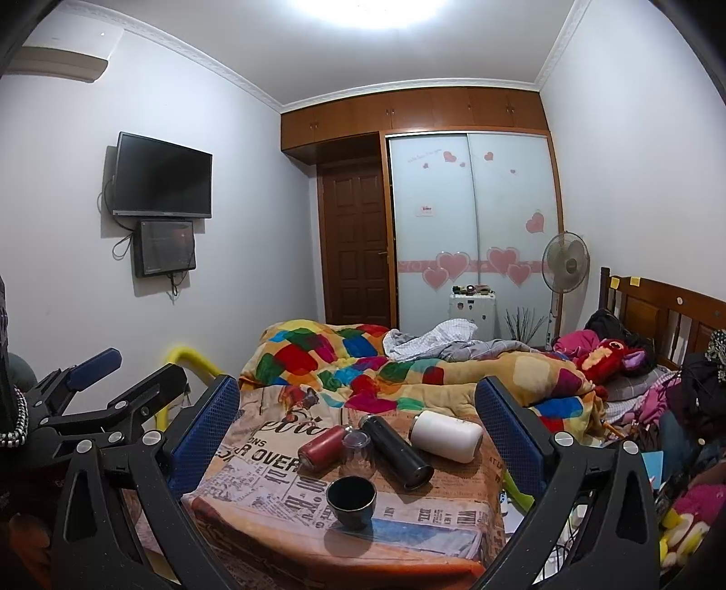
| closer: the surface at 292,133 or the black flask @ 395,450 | the black flask @ 395,450 |
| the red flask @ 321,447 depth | 19.5 in |
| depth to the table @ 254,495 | 16.5 in |
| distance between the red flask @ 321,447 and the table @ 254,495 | 6.7 in |
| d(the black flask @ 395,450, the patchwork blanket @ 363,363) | 27.9 in |
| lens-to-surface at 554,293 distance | 68.1 in |
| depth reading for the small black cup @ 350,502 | 14.5 in |
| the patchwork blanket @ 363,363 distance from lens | 46.1 in |
